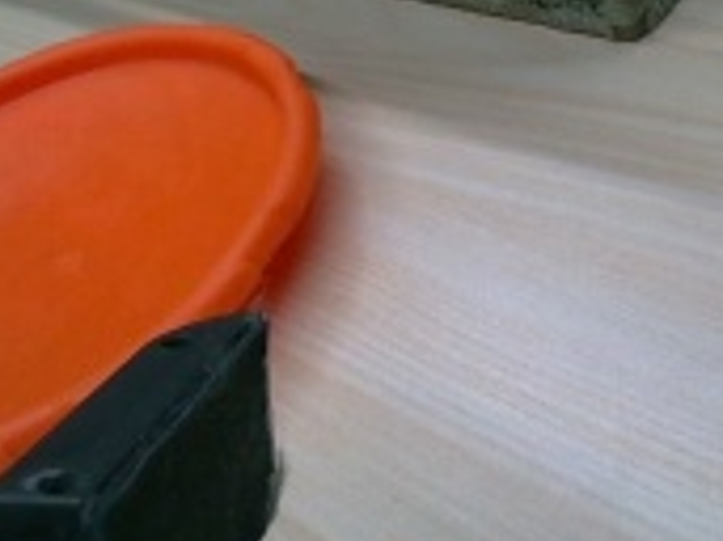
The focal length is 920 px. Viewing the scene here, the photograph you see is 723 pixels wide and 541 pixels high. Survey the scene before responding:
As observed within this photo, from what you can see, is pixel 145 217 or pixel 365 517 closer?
pixel 365 517

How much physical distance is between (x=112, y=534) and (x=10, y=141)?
235 millimetres

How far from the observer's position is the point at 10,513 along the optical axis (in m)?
0.07

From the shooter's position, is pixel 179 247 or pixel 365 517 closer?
pixel 365 517

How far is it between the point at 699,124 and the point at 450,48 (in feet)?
0.26

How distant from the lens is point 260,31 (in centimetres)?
29.8

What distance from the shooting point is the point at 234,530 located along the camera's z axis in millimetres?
88

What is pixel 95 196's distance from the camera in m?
0.26

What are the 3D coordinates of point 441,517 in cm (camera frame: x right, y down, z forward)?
(1.4, 4.4, 16.1)

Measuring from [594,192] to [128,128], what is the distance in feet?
0.45

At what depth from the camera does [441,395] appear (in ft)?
0.59

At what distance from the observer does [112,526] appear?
6.8cm

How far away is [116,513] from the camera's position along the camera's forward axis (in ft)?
0.22

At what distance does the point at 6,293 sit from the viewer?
0.802ft

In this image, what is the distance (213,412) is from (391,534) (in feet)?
0.29

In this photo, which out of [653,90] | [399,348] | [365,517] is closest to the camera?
[365,517]

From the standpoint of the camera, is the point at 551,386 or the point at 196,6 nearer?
the point at 551,386

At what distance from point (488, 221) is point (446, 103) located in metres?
0.05

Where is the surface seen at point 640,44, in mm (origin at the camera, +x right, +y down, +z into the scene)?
(70, -57, 224)

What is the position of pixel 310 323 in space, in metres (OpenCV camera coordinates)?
(-0.010, 0.012, 0.205)

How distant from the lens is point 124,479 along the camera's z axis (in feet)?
0.23

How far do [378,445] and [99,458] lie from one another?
109 millimetres

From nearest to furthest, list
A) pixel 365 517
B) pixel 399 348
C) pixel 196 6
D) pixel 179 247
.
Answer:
pixel 365 517, pixel 399 348, pixel 179 247, pixel 196 6
